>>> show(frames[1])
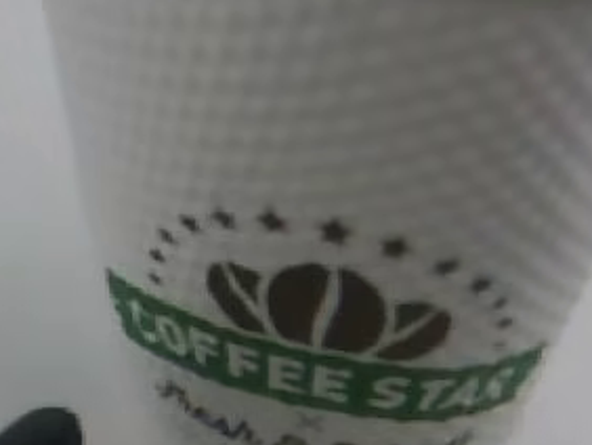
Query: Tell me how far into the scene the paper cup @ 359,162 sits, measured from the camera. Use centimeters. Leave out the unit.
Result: 9.1
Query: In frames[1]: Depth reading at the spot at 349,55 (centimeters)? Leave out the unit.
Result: 8.3
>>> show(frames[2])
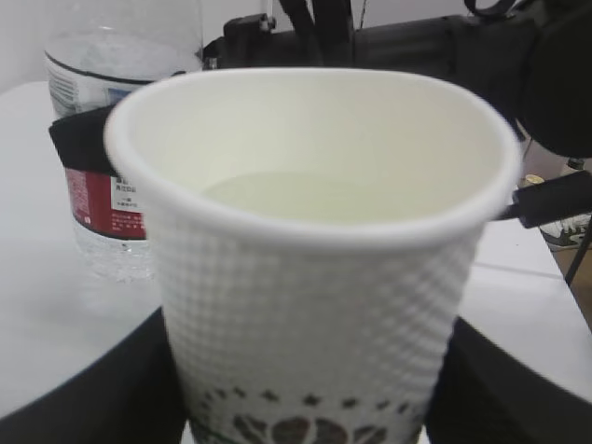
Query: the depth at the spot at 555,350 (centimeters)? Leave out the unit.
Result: 30.6
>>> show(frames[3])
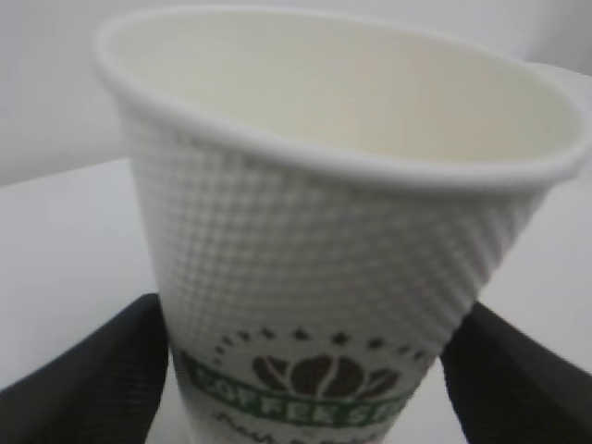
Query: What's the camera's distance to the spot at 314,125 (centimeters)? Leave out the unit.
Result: 12.7
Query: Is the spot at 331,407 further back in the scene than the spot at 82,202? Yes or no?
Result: No.
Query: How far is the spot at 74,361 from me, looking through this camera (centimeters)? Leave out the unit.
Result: 8.1
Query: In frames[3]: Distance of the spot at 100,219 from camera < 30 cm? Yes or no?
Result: Yes.
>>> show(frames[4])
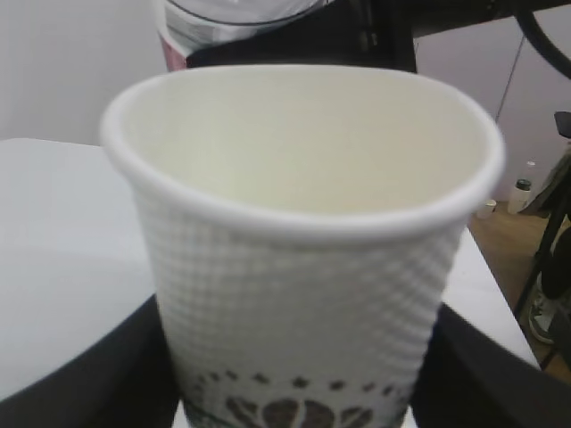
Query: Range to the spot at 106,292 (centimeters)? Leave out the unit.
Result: 36.1
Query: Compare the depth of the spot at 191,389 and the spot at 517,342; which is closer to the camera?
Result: spot at 191,389
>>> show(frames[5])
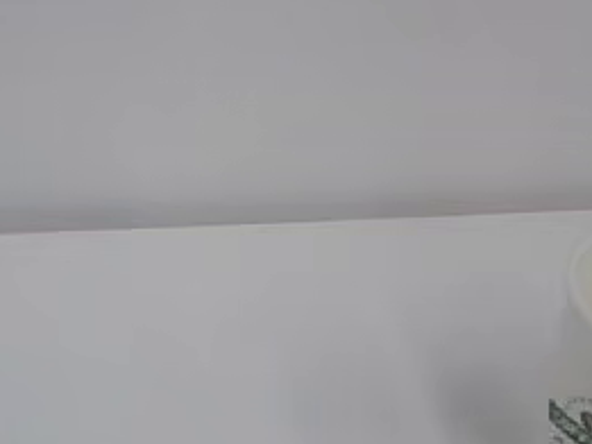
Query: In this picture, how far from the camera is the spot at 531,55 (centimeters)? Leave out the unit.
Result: 62.5
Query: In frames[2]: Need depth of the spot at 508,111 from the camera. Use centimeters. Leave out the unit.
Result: 21.6
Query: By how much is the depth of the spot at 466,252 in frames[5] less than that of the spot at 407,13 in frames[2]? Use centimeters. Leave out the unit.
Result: 75.2
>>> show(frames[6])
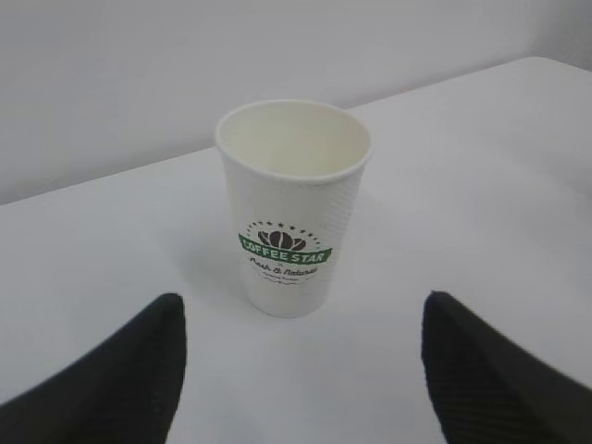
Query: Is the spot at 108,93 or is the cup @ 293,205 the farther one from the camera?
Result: spot at 108,93
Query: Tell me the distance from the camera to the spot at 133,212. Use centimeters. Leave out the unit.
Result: 37.6
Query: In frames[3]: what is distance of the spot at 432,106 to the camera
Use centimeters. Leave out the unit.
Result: 11.5
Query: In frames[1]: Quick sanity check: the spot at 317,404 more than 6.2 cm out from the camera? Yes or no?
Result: Yes.
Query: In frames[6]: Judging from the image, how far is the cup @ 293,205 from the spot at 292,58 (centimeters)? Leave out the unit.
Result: 30.1
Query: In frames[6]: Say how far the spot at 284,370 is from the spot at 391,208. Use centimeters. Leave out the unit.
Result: 18.6
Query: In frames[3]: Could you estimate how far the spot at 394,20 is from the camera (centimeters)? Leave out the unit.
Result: 41.2
